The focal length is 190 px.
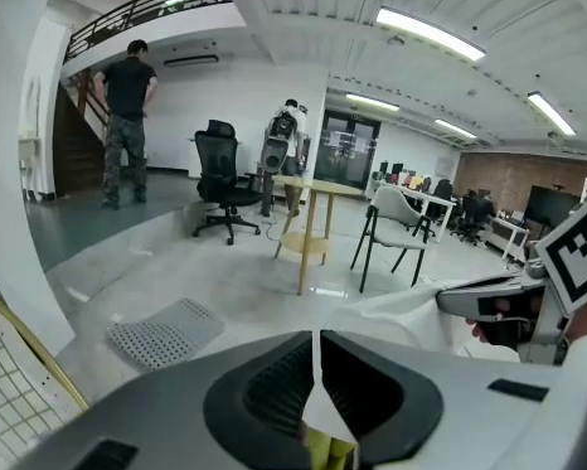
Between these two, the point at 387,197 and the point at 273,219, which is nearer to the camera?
the point at 387,197

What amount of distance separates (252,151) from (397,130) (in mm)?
3848

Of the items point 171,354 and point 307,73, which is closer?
point 171,354

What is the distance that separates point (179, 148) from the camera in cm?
391.9

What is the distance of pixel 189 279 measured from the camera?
4.053 ft

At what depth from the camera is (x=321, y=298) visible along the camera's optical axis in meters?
1.27

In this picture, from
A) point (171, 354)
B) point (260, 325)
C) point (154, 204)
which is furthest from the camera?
point (154, 204)

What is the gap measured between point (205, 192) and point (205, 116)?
305.5cm

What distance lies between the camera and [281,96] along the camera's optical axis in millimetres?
3318

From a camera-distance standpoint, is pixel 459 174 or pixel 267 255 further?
pixel 459 174

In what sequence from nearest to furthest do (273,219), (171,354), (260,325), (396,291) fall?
(171,354) → (260,325) → (396,291) → (273,219)

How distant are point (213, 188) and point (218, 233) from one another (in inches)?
19.84

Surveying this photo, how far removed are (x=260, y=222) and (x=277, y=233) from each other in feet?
1.32

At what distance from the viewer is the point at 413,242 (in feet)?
4.23

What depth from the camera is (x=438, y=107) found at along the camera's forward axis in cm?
338.4

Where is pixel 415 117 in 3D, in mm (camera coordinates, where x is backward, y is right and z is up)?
(-4019, 3146, 3150)

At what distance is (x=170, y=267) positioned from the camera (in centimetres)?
131.0

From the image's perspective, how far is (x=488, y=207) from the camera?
3.03 meters

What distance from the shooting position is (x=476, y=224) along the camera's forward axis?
10.619 feet

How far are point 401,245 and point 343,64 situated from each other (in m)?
3.84

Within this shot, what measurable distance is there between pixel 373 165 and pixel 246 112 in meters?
3.47

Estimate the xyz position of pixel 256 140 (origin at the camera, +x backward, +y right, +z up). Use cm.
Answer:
(-366.6, -77.7, 191.8)

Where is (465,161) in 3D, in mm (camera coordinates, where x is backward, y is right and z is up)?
(-4296, 5159, 2279)
